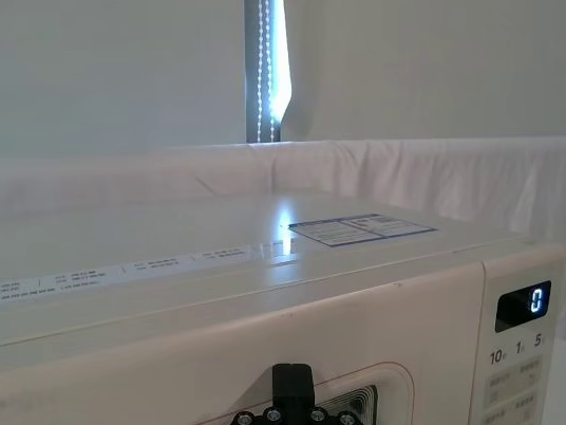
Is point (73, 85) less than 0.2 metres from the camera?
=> No
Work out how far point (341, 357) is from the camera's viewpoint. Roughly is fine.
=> 18 centimetres
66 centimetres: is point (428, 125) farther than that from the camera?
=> Yes
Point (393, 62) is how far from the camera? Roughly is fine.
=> 82 centimetres
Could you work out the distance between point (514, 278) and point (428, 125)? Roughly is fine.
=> 70 centimetres
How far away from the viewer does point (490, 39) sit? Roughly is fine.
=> 88 centimetres
